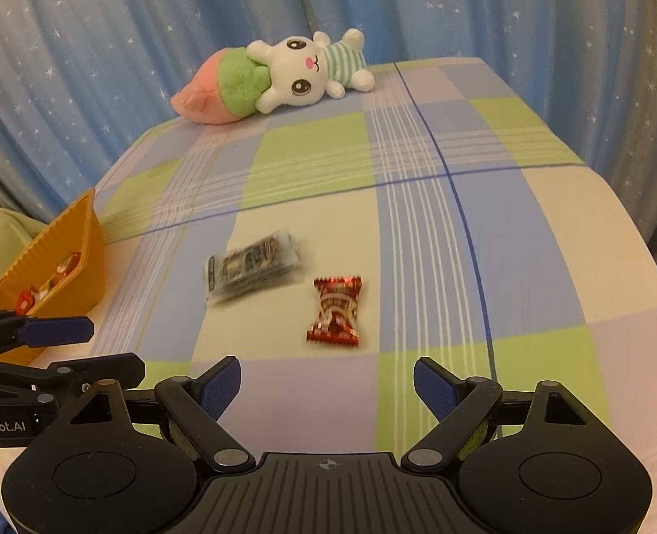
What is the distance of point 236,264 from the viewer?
10.43 inches

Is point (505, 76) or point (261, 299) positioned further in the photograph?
point (505, 76)

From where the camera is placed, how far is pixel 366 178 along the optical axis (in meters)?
0.326

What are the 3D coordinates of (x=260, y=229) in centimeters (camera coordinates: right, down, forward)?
(-6.6, -3.7, 31.8)

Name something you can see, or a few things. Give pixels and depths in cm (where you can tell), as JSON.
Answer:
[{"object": "clear packet", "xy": [254, 267]}, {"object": "red candy", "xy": [335, 311], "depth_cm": 22.1}, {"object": "checked cloth", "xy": [528, 251], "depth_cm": 22.4}]

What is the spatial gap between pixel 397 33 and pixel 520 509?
0.766m

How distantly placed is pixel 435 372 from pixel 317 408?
0.357 feet

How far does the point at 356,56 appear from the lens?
1.499 ft

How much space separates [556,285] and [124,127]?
1033 mm

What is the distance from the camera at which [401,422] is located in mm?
176

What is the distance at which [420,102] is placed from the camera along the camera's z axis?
41.3 cm

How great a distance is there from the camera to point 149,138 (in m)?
0.651

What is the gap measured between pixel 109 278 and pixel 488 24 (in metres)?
0.857

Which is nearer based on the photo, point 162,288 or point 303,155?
point 162,288

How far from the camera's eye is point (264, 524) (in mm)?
39

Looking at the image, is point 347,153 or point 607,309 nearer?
point 607,309

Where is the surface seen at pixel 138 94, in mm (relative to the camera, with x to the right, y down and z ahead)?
(-497, -461, 683)

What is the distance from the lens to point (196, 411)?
7.2cm
